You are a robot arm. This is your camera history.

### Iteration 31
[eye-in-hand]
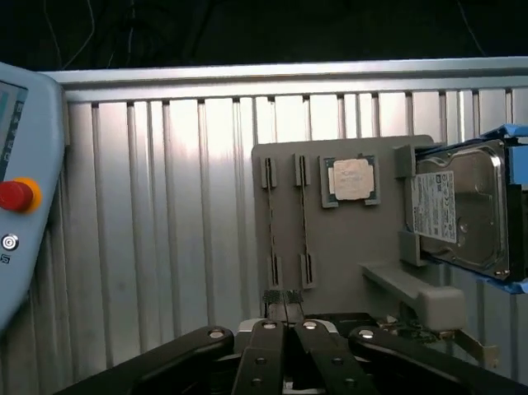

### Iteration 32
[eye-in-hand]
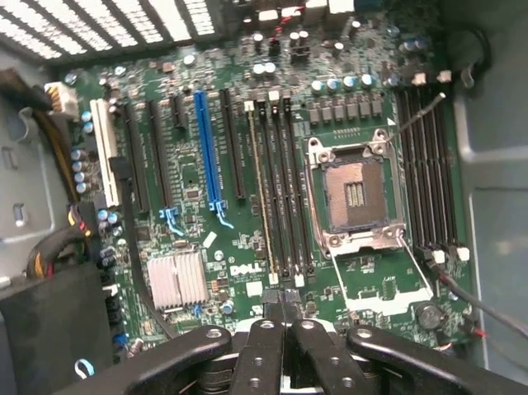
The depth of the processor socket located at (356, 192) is 273 mm.
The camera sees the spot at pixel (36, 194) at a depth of 236 mm.
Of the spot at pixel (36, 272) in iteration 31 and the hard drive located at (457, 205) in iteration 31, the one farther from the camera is the spot at pixel (36, 272) in iteration 31.
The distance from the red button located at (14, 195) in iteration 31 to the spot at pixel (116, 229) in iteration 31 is 100 mm.
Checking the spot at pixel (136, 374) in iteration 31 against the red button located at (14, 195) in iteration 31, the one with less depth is the spot at pixel (136, 374) in iteration 31.
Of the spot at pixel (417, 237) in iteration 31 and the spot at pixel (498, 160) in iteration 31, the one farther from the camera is the spot at pixel (417, 237) in iteration 31.
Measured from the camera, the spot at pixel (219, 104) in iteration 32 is 271 mm away.
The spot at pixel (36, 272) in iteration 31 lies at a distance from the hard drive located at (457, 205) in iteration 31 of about 433 mm.
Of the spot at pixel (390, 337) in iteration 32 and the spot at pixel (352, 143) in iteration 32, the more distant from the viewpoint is the spot at pixel (352, 143) in iteration 32.
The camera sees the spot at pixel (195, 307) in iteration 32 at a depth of 278 mm.
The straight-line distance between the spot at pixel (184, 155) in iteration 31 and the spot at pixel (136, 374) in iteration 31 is 307 mm.
